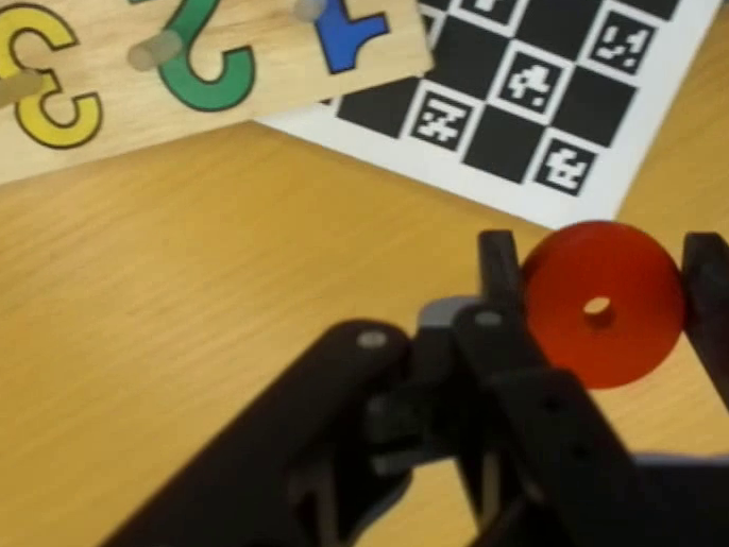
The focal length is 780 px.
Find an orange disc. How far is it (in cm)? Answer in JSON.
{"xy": [602, 275], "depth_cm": 16.4}
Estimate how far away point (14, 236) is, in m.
0.251
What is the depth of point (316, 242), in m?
0.259
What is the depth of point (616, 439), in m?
0.091
